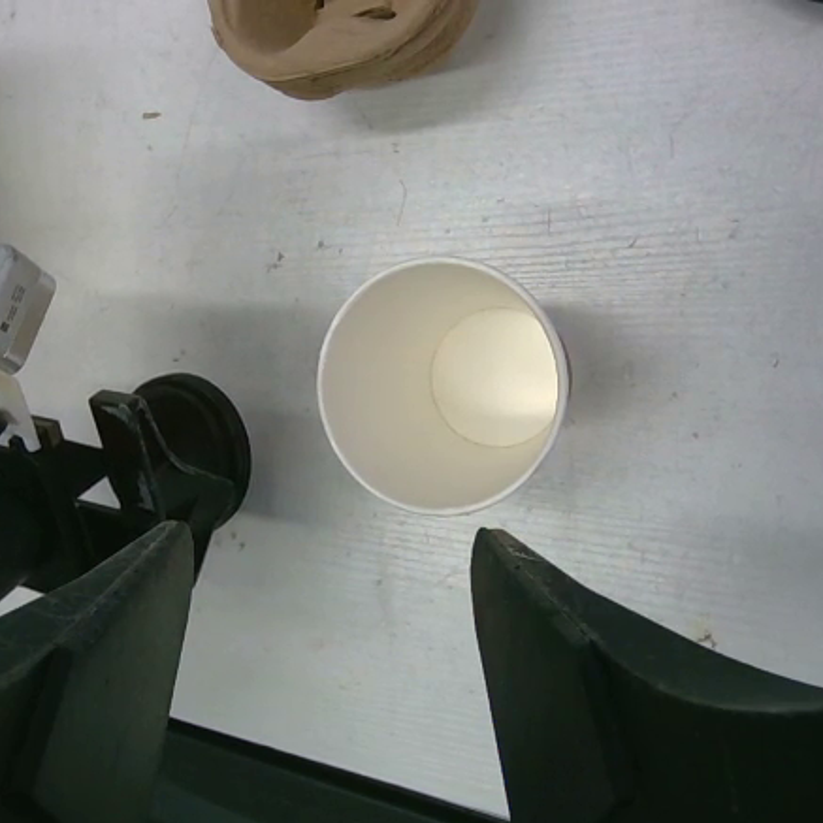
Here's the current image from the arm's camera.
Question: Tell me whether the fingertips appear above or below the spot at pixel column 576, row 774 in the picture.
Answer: The fingertips appear above the spot at pixel column 576, row 774 in the picture.

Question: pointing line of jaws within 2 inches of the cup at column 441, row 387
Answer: no

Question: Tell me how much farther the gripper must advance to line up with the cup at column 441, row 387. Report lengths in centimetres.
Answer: 16.3 centimetres from the fingertips.

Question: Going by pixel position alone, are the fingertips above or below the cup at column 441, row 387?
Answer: In the picture, the fingertips are below the cup at column 441, row 387.

